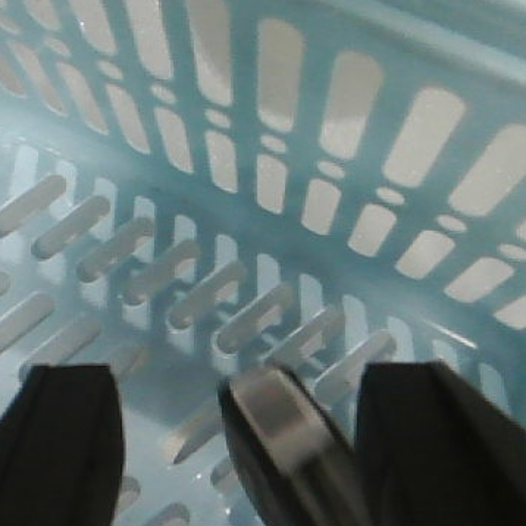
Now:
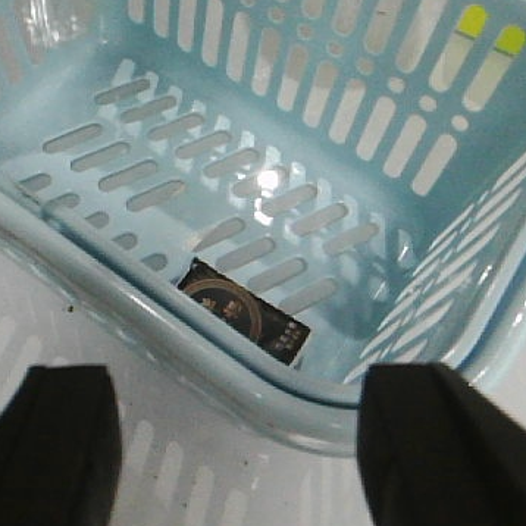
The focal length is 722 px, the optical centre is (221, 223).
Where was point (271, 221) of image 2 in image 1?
hidden
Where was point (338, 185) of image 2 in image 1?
[375, 303]
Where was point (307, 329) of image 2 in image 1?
out of view
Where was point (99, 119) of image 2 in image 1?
[1, 263]
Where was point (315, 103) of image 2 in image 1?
[316, 213]
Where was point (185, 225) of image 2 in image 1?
[157, 420]
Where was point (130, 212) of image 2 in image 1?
hidden
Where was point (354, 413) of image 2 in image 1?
out of view
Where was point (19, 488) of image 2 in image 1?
on the gripper
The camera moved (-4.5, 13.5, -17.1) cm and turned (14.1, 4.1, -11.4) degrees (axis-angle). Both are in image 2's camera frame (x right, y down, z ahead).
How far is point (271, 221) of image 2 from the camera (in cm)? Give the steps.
In image 1: hidden, so can't triangulate
Depth by eye ≈ 43.2 cm
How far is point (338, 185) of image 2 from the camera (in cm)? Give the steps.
In image 1: (375, 303)
Lens distortion: small
With the camera's turn undone = (375, 303) rotated by (-14.1, -4.1, 11.4) degrees = (292, 515)
Shift in y = 515 − 185 = 330 px
Pixels from centre = 515 − 223 = 292 px
Depth = (focal length × move down − pixels from centre × move ahead) / shift = (722 × 13.5 − 292 × (-17.1)) / 330 = (9747 − (-4993.2)) / 330 = 14740.2 / 330 = 44.7 cm
